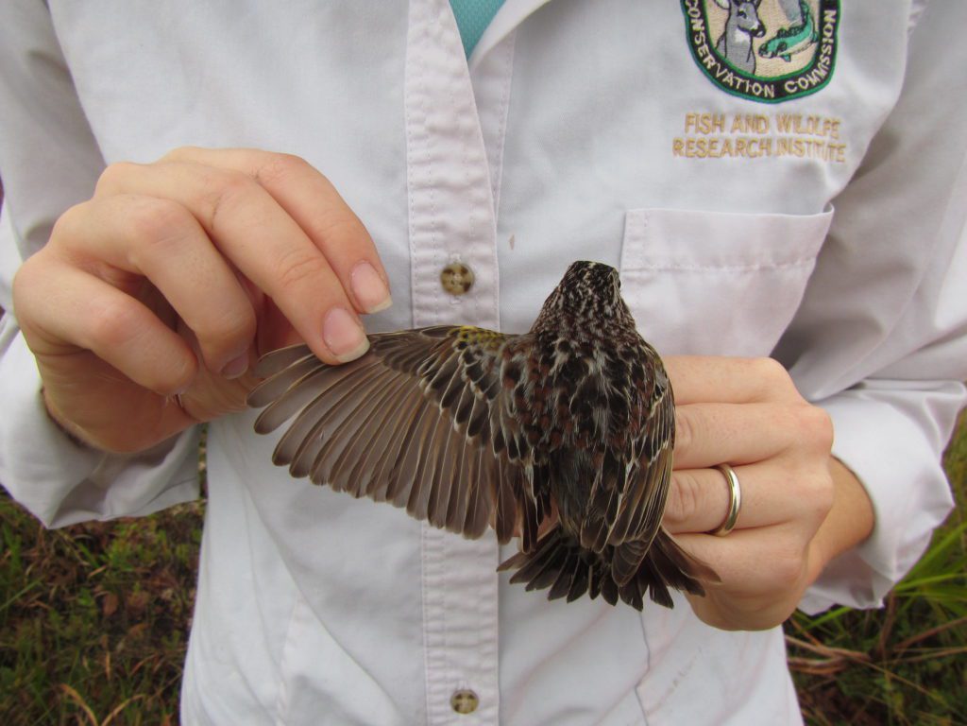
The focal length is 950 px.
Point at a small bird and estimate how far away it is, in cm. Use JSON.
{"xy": [504, 440], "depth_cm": 27.7}
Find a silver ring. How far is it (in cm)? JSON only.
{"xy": [731, 501], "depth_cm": 27.8}
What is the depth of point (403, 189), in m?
0.278
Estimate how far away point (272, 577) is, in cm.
32.3
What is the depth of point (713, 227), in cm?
29.4
